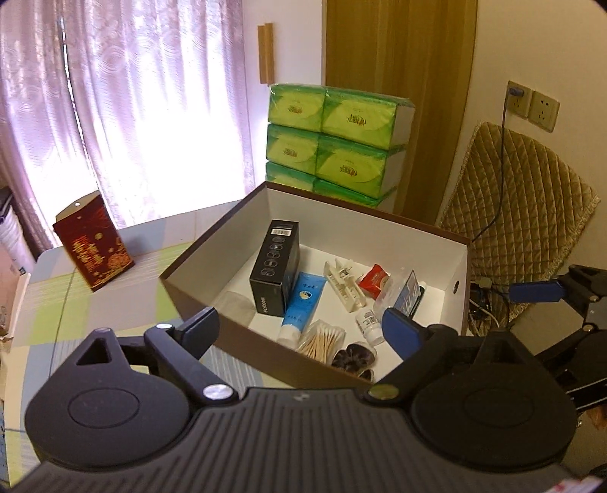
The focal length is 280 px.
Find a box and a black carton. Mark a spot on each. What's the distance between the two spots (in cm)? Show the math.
Box: pixel (378, 120), depth ≈ 39.0 cm
Black carton: pixel (275, 269), depth ≈ 35.7 cm
Offset across the image ≈ 26.6 cm
Depth offset = 39.0 - 35.7 = 3.3 cm
Total distance = √(offset across the image² + depth offset²) = √(26.6² + 3.3²) = 26.8 cm
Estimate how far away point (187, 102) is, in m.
1.08
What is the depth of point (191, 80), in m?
1.03
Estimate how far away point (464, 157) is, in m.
0.70
